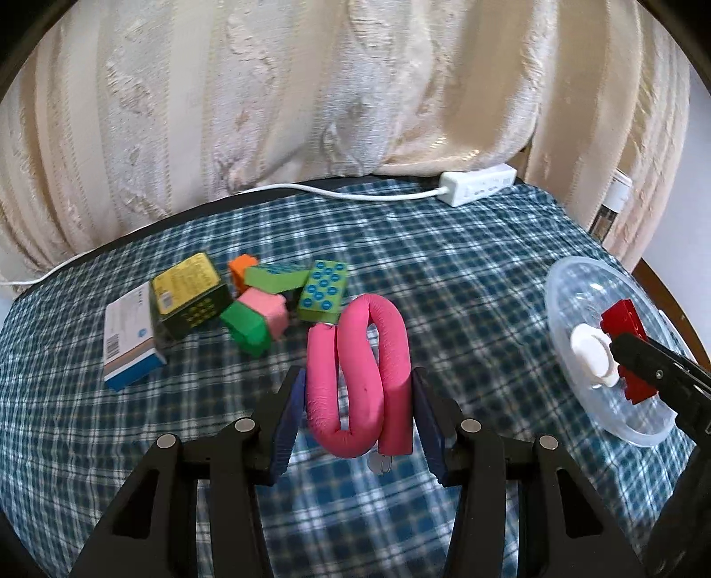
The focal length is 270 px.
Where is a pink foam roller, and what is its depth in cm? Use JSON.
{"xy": [378, 390], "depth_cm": 10.6}
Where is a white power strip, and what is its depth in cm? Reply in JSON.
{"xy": [472, 185], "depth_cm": 34.7}
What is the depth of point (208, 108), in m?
0.25
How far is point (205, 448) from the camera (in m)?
0.07
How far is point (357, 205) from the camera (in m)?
0.35
